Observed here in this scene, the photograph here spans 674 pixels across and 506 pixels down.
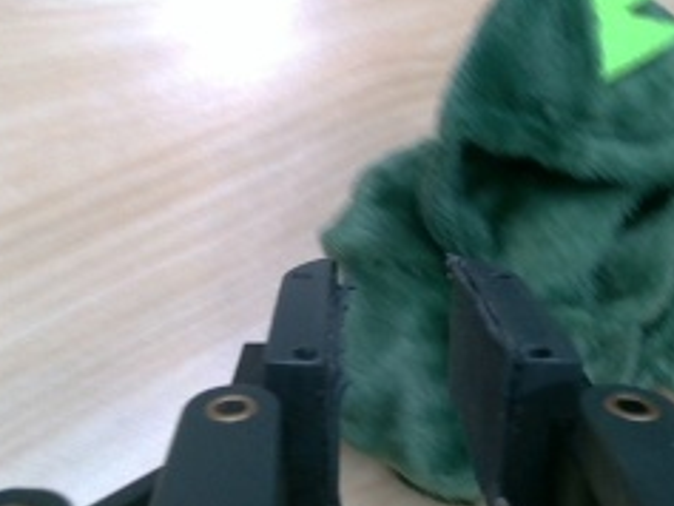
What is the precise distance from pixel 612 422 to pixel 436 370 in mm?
97

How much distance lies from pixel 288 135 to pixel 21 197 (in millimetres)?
102

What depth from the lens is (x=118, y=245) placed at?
0.209 m

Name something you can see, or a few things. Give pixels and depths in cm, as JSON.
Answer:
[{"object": "cloth", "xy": [584, 220], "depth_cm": 16.2}]

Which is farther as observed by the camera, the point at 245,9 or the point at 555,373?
the point at 245,9

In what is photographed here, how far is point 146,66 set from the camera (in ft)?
0.849

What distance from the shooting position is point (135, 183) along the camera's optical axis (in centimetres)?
22.5

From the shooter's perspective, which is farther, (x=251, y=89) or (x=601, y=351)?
(x=251, y=89)

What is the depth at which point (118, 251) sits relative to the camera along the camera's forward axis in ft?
0.681

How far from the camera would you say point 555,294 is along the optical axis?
6.39 inches

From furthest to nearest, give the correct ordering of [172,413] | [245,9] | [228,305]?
[245,9]
[228,305]
[172,413]

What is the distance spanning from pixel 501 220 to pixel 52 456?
0.140 metres

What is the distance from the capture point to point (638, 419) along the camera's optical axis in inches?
2.63

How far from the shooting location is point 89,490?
165 mm

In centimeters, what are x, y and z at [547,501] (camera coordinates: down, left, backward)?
(3.2, -2.7, -7.7)

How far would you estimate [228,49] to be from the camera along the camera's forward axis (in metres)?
0.274

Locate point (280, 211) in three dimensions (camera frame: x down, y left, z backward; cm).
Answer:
(-1.5, 2.1, -22.9)

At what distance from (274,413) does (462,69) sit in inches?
4.77
